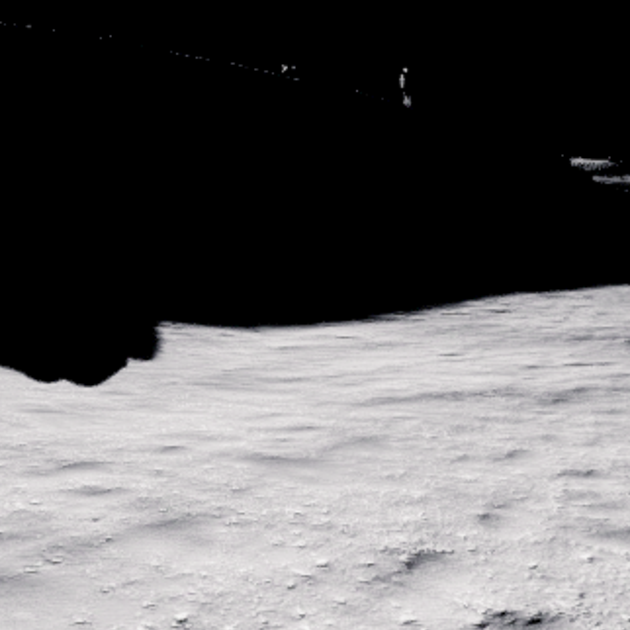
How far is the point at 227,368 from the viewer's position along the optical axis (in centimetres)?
1549

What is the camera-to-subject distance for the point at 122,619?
389 cm

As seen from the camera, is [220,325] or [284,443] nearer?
[284,443]

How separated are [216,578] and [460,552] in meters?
2.15

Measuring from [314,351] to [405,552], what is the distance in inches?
522

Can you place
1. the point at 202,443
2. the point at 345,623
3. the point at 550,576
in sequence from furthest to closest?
the point at 202,443 > the point at 550,576 > the point at 345,623

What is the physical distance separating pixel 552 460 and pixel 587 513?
80.4 inches

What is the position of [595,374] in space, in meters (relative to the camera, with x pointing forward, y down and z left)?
(15.12, 1.52, -6.77)

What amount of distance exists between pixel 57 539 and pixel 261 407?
21.4 ft

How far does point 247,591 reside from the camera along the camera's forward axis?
4.36m

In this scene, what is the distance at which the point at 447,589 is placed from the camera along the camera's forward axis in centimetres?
461

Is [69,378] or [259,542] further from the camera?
[69,378]

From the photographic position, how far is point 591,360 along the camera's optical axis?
16.9 meters

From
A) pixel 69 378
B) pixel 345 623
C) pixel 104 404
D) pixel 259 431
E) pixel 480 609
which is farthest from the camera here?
pixel 69 378

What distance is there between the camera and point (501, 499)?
676cm

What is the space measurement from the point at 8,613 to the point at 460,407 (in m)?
9.31

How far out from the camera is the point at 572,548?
547 cm

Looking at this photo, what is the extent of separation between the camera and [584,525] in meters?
6.07

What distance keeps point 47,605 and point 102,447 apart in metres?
4.18

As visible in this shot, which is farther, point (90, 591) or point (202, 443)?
point (202, 443)

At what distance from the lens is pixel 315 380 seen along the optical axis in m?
14.5

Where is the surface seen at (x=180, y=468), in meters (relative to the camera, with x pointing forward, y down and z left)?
(7.20, 1.84, 1.58)

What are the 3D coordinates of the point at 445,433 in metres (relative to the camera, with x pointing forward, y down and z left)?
(9.80, 1.92, -2.05)
